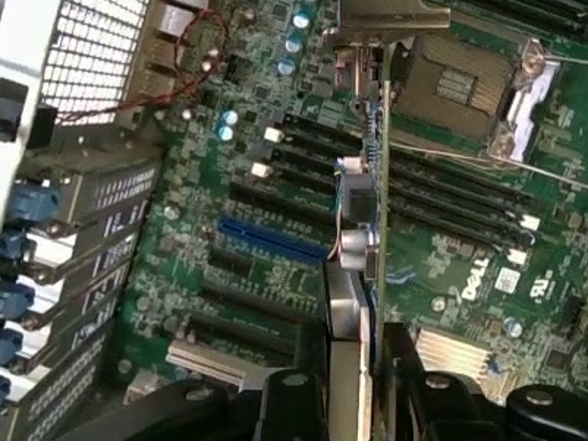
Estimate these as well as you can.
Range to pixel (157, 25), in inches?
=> Its depth is about 11.4 inches.
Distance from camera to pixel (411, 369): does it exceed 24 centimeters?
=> no
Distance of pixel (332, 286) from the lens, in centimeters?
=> I'd estimate 15.2 centimeters.
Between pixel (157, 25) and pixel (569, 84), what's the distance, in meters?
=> About 0.223 meters, straight-line.
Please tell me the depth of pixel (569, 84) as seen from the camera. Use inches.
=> Around 12.1 inches.
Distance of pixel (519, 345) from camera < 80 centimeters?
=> yes
